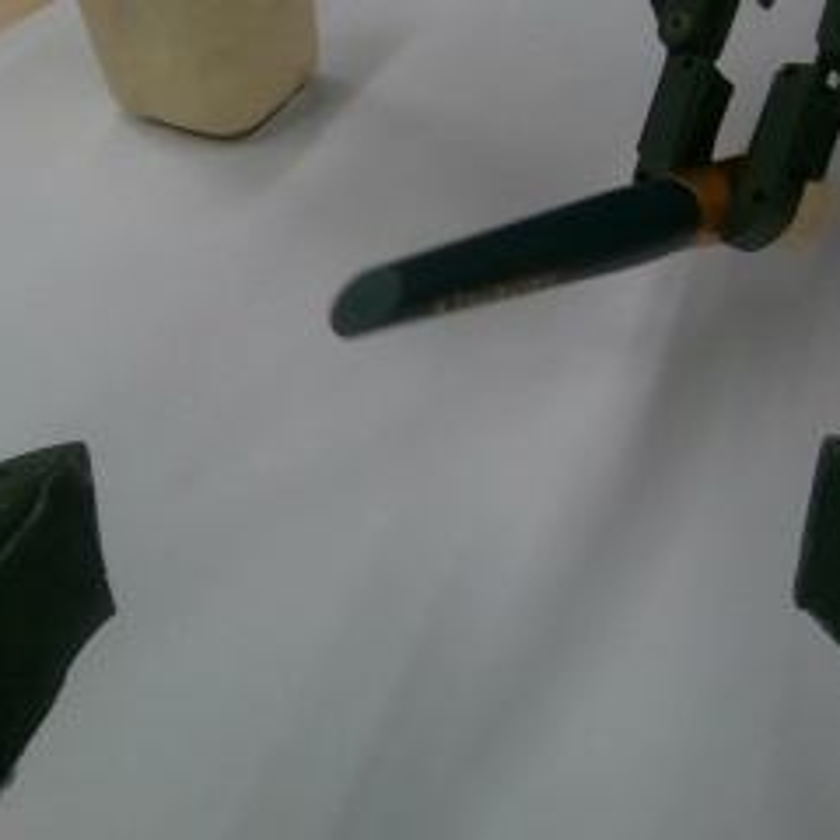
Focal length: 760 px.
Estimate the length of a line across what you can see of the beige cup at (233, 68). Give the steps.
Real span ≈ 9.4 cm
Edge pixels: (103, 68), (313, 68)
Span in the image = 313 - 103 = 210 px
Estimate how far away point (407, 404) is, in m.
0.243
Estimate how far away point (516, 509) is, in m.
0.218
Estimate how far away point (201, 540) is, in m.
0.215
